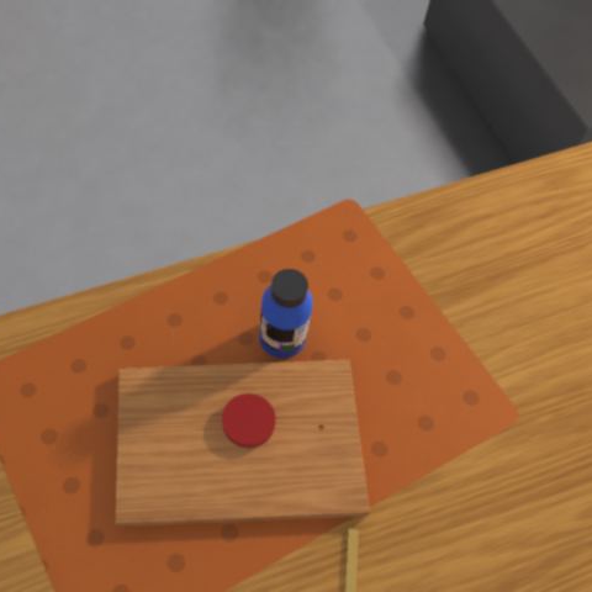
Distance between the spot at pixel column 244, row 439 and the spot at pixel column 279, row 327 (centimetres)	9.8
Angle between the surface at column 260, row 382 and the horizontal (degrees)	0
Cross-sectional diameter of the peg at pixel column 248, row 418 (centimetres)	4.6
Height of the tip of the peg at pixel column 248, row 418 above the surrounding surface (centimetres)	0.9
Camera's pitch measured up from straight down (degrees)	30
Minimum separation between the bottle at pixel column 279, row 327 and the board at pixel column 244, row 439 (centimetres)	0.9
